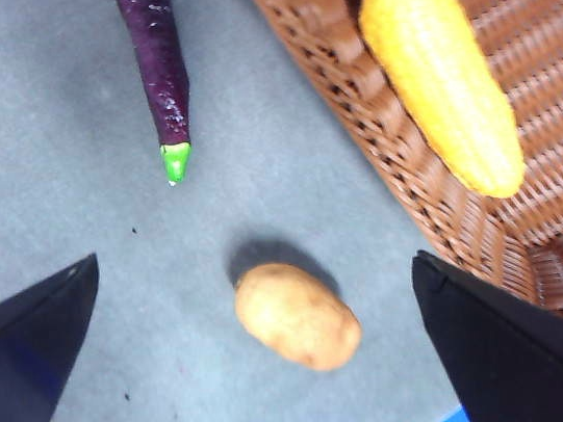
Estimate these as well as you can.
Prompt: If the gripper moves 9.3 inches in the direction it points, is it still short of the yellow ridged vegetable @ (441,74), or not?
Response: no

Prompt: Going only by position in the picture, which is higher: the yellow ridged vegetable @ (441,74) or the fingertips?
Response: the yellow ridged vegetable @ (441,74)

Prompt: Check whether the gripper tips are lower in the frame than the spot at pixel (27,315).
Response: no

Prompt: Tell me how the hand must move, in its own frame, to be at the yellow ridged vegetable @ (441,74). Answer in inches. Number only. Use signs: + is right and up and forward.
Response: 4.0, 1.2, 5.8

